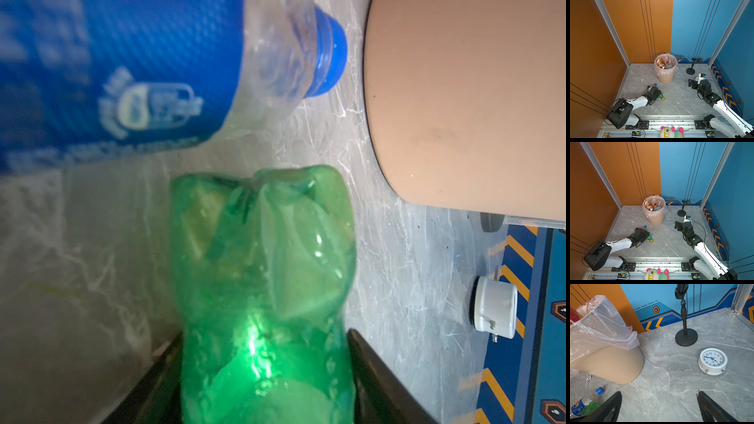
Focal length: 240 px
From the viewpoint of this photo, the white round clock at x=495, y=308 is 39.7 cm away.
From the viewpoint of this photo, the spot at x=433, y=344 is 31.0 cm away.
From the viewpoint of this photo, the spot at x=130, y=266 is 8.1 cm away.
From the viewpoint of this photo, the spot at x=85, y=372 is 7.5 cm away.
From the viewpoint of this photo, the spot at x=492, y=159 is 13.4 cm away.
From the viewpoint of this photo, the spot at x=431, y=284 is 28.7 cm away.
